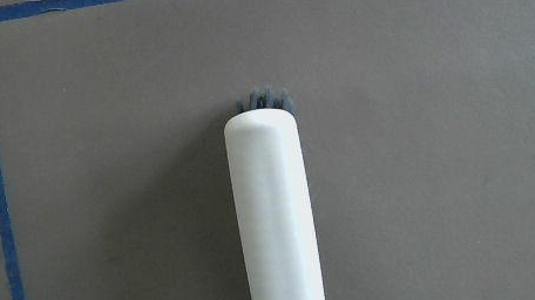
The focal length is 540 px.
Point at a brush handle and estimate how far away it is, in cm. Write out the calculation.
Pixel: (264, 155)
Opposite edges: (241, 244), (314, 232)
Size in pixels = sqrt((314 - 241)^2 + (244 - 232)^2) = 74 px
Actual size ≈ 3.9 cm
Distance from the camera = focal length * actual size / size in pixels = 540 * 3.9 / 74 = 28.5 cm
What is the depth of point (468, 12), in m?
0.32
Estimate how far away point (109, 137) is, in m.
0.35
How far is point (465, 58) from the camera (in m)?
0.33
